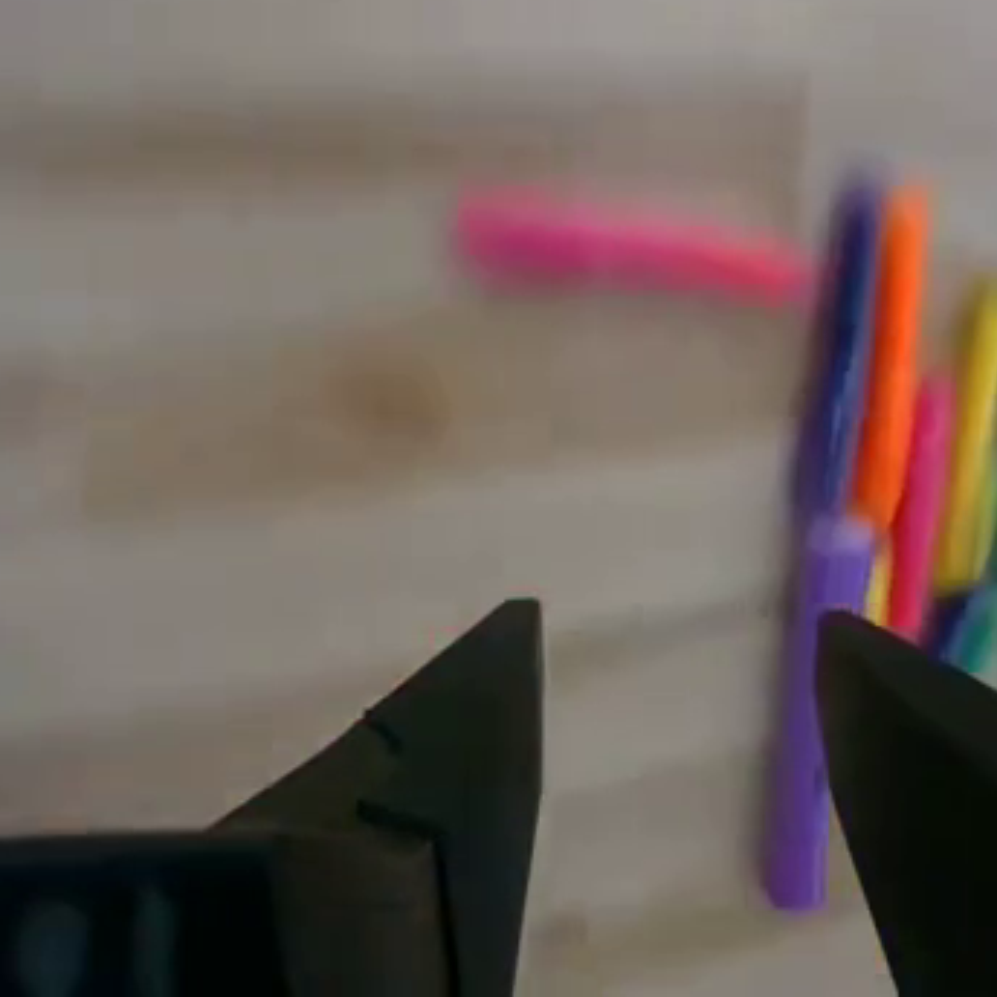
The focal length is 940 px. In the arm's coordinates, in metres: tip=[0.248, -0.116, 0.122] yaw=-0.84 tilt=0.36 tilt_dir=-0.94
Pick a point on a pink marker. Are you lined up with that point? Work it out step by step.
Pink marker: pixel (612, 244)
Where the gripper would land: (467, 388)
Error right in the image: about 0.033 m
Error up in the image: about 0.031 m
Image right, in the arm's axes = (cos(yaw), sin(yaw)) = (cos(-0.84), sin(-0.84)) = (0.667, -0.745)
Image up, in the arm's axes = (-sin(yaw), cos(yaw)) = (0.745, 0.667)
Move = error right * image right + error up * image up = 0.033 * (0.667, -0.745) + 0.031 * (0.745, 0.667) = (0.045, -0.004) m
Target = tip + move = (0.248, -0.116) + (0.045, -0.004) = (0.293, -0.120) m
Length of the move = sqrt(0.045^2 + (-0.004)^2) = 0.045 m
Lined up (within 0.02 m)? 0.045 >= 0.02, so no
